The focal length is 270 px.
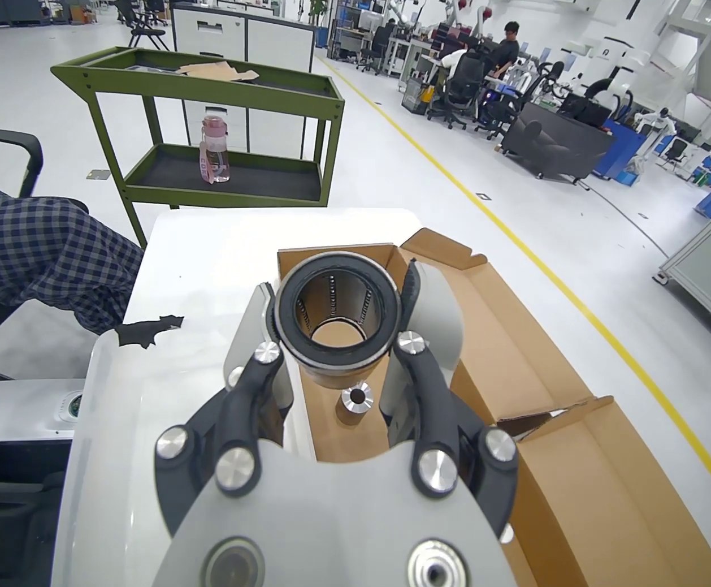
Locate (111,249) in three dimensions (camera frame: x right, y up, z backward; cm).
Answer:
(-50.1, 9.0, -51.2)

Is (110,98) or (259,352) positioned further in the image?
(110,98)

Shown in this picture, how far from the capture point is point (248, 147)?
1756 mm

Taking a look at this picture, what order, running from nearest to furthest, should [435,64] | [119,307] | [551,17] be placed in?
[119,307] < [435,64] < [551,17]

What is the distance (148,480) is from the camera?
0.268m

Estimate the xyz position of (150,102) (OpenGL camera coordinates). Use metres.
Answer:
(-0.724, 0.671, -0.850)

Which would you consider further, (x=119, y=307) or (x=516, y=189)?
(x=516, y=189)

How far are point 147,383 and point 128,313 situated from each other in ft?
0.416

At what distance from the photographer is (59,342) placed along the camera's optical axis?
82.3 centimetres

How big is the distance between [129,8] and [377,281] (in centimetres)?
574.0

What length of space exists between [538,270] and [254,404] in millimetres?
1909

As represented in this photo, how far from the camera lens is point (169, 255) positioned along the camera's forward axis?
463 mm

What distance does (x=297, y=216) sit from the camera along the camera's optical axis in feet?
1.958

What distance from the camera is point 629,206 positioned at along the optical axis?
2.685m

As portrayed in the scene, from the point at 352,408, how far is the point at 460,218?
181.5 cm

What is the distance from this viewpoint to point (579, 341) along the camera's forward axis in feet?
4.224

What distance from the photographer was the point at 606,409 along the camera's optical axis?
39.2 centimetres

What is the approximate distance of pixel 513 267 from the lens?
158.2 centimetres

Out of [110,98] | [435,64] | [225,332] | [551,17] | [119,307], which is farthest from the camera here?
[551,17]

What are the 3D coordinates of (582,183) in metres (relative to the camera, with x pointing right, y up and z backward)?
(2.535, 1.222, -2.857)

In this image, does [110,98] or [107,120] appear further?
[110,98]

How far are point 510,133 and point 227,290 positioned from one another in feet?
11.461

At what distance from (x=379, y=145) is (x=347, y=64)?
3.768 meters
